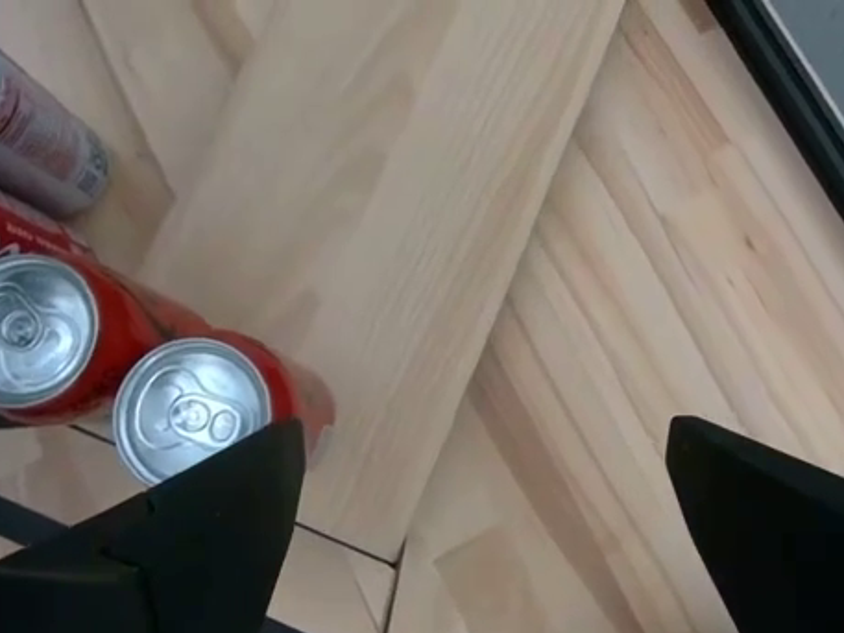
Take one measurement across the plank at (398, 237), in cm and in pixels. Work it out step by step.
Actual size ≈ 18.9 cm
Opposite edges: (207, 159), (508, 282)
Size in the image = √((508 - 207)² + (282 - 159)²) = 325 px
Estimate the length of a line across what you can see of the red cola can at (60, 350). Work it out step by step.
Actual size ≈ 6.1 cm
Opposite edges: (25, 421), (103, 266)
Size in the image = √((103 - 25)² + (421 - 266)²) = 174 px
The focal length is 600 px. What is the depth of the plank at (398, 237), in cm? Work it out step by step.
Distance from the camera = focal length · actual size / size in the image = 600 · 18.9 / 325 = 34.9 cm
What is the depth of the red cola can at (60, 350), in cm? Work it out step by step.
Distance from the camera = focal length · actual size / size in the image = 600 · 6.1 / 174 = 21.0 cm
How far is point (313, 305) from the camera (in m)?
0.338
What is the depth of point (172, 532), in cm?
6.5
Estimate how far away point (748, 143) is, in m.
0.403
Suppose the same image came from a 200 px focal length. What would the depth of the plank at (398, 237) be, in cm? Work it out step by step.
Distance from the camera = focal length · actual size / size in the image = 200 · 18.9 / 325 = 11.6 cm
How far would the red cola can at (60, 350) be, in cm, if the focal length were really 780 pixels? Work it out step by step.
Distance from the camera = focal length · actual size / size in the image = 780 · 6.1 / 174 = 27.3 cm
